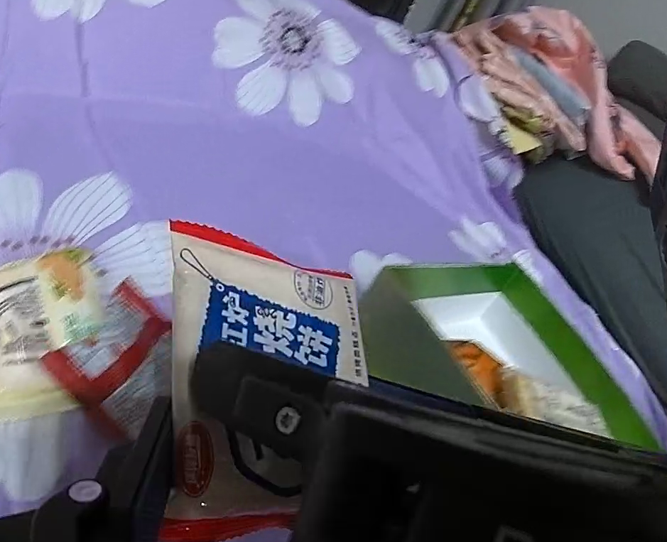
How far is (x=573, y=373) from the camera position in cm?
35.2

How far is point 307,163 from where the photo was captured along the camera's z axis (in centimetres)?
51.1

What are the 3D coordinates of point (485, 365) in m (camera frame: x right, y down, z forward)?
(0.107, 0.063, 0.284)

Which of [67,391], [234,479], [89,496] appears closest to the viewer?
[89,496]

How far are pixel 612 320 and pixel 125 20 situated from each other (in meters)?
0.95

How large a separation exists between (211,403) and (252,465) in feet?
0.07

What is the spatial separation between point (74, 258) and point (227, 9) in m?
0.44

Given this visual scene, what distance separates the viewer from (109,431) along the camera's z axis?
172mm

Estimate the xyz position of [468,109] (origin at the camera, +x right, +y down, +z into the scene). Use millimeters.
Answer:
(261, -300, 753)

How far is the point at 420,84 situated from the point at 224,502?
0.74 metres

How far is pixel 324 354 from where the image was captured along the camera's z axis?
134 mm

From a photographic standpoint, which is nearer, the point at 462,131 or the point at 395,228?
the point at 395,228

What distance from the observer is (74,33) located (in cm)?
37.4

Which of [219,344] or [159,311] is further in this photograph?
[159,311]

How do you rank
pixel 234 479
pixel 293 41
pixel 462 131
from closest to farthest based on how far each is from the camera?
1. pixel 234 479
2. pixel 293 41
3. pixel 462 131

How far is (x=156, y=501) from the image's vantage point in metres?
0.07

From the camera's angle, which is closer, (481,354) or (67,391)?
(67,391)

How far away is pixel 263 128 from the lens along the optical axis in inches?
20.50

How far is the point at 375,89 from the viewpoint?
653 millimetres

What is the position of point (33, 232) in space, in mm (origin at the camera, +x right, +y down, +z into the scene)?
(-200, -30, 244)

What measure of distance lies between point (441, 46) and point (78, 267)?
0.80 meters

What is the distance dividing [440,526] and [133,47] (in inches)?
21.11

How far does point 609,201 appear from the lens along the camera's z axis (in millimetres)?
810
